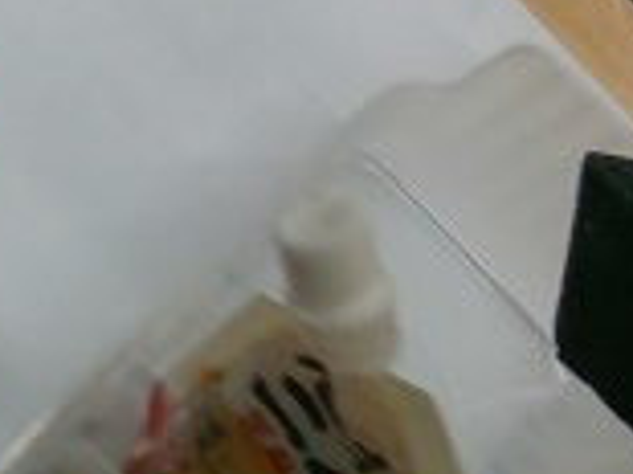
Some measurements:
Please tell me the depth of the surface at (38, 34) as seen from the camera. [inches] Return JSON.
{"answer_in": 12.7}
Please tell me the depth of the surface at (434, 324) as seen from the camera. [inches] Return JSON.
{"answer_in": 14.2}
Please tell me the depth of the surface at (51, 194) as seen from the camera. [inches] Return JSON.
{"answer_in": 12.1}
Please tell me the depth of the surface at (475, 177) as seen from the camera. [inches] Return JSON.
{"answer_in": 13.8}
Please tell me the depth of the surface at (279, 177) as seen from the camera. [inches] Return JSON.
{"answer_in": 13.8}
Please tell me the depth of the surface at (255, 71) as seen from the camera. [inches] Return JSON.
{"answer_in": 14.3}
